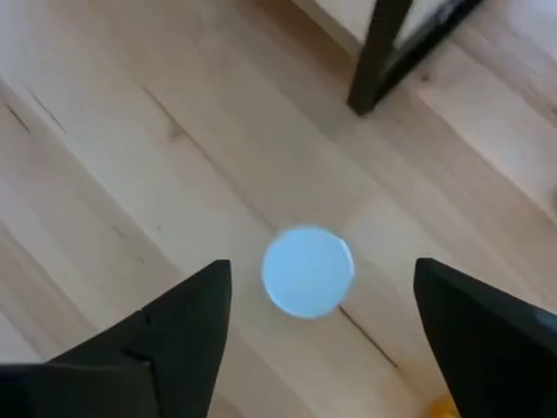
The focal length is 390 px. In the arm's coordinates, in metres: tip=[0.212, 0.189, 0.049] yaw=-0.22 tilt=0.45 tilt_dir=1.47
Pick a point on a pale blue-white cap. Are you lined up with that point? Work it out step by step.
Pale blue-white cap: at (307, 273)
Going straight down, the gripper lands at: (331, 278)
Error right in the picture ≈ -0.007 m
Error up in the picture ≈ 0.002 m
Picture right, in the arm's axes = (cos(yaw), sin(yaw)) = (cos(-0.22), sin(-0.22)) = (0.976, -0.218)
Picture up, in the arm's axes = (-sin(yaw), cos(yaw)) = (0.218, 0.976)
Move = error right × picture right + error up × picture up = -0.007 × (0.976, -0.218) + 0.002 × (0.218, 0.976) = (-0.006, 0.003) m
New position = tip + move = (0.212, 0.189) + (-0.006, 0.003) = (0.206, 0.192) m
Distance to move = √((-0.006)² + 0.003²) = 0.007 m
Lined up (within 0.02 m)? 0.007 < 0.02, so yes
